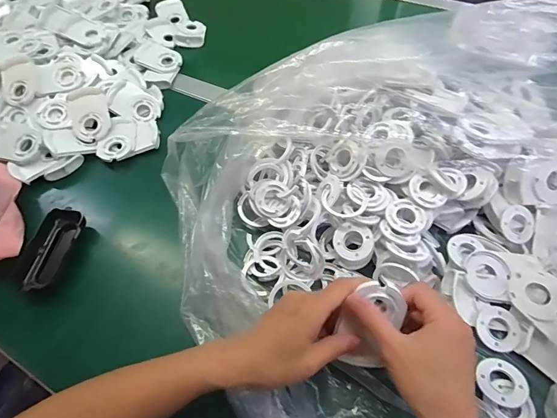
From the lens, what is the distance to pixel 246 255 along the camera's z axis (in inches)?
17.40

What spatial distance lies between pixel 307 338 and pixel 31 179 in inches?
17.67

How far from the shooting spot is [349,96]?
1.506ft

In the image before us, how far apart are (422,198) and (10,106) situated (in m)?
0.636

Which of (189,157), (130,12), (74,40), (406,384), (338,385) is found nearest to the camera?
(406,384)

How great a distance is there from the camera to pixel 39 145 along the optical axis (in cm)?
51.4

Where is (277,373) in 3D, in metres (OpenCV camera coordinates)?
(-0.001, 0.133, 0.294)

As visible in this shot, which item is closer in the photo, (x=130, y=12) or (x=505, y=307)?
(x=505, y=307)

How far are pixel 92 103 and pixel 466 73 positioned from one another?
0.561 meters

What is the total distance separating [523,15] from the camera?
1.334 feet

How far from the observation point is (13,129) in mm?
527

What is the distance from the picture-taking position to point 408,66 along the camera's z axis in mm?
474

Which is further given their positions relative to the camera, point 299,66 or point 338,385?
point 299,66

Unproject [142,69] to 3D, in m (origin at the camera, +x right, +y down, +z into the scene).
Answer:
(-0.252, -0.257, 0.651)

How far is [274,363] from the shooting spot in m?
0.295

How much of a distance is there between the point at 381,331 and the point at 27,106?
62.1cm

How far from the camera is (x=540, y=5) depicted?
0.410 m

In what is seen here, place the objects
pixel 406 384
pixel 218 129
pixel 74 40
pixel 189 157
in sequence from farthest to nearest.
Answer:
pixel 74 40, pixel 189 157, pixel 218 129, pixel 406 384

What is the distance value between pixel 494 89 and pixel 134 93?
543mm

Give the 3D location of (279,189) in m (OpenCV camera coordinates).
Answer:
(0.001, -0.024, 0.438)

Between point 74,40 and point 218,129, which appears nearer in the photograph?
point 218,129

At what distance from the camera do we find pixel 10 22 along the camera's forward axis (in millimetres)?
668

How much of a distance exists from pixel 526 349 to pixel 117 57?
75.4cm
